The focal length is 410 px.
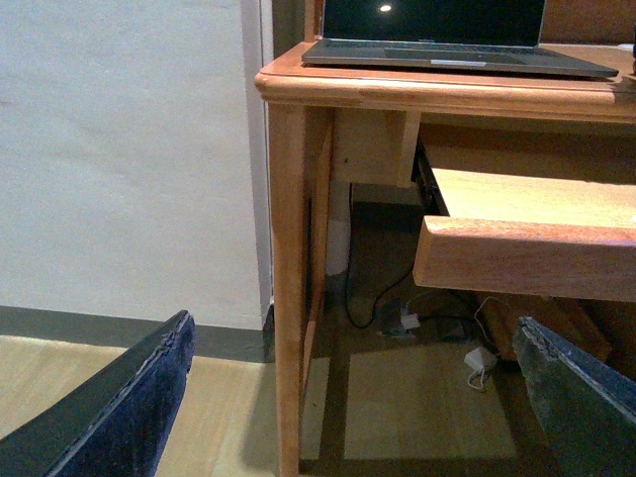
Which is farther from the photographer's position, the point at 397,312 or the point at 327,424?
the point at 397,312

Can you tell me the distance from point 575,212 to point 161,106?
62.9cm

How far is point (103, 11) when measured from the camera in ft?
2.01

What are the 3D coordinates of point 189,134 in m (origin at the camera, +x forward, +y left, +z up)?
(0.706, 0.224, 0.181)

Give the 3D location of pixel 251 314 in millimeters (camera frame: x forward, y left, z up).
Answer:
(911, 151, -173)

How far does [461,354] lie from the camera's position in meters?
1.03

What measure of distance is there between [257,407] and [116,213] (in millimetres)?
504

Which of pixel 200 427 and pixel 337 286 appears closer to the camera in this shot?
pixel 200 427

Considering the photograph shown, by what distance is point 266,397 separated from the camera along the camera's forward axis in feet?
2.95

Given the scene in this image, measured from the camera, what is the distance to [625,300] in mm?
260

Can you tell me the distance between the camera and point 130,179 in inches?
29.74

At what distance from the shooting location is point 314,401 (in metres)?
0.90

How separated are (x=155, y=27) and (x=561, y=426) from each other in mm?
717

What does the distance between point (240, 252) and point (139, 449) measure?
2.493 feet

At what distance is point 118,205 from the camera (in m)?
0.79

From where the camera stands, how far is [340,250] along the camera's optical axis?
1.06 meters

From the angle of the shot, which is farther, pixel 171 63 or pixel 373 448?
pixel 373 448

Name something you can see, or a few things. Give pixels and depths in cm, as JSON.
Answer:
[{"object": "desk leg", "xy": [287, 278], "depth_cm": 49.7}, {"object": "pull-out shelf", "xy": [531, 240], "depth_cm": 24.9}, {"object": "white adapter", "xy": [479, 363], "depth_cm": 98.8}]
